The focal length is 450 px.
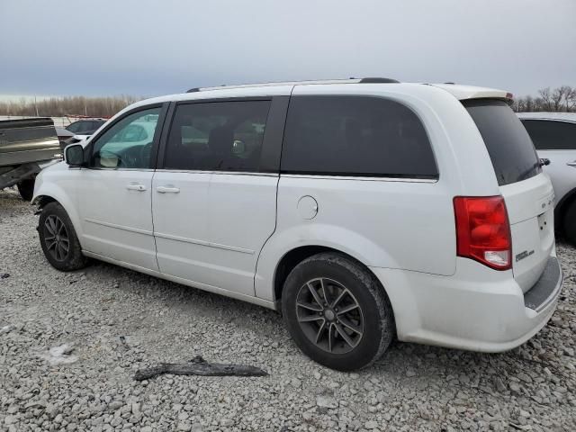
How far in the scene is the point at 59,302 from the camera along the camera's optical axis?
4023mm

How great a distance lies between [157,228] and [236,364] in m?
1.32

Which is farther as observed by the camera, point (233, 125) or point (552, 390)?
point (233, 125)

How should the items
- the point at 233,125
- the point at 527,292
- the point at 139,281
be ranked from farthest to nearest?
the point at 139,281, the point at 233,125, the point at 527,292

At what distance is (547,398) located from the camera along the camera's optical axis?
2.65 m

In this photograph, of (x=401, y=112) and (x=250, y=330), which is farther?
(x=250, y=330)

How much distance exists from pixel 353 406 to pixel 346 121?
170 centimetres

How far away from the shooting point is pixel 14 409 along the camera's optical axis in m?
2.58

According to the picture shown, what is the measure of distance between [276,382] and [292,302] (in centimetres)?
51

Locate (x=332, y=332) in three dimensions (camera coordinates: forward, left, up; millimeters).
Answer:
(2893, -286, -748)

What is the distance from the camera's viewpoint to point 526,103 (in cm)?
885

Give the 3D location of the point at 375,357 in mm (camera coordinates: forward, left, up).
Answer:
(2740, -533, -861)

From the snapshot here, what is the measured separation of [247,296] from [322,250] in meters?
0.75

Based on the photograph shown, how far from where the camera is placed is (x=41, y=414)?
2.55 meters

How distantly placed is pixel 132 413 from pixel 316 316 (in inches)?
48.3

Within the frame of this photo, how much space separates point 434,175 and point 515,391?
1.43 metres

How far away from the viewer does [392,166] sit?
8.47ft

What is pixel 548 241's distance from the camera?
9.71 ft

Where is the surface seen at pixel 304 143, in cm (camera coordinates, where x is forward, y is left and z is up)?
(294, -11, 47)

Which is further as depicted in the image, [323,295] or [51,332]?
[51,332]

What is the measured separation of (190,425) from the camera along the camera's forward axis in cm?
248

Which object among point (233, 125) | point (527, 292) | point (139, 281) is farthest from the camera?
point (139, 281)

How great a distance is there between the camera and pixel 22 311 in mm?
3855
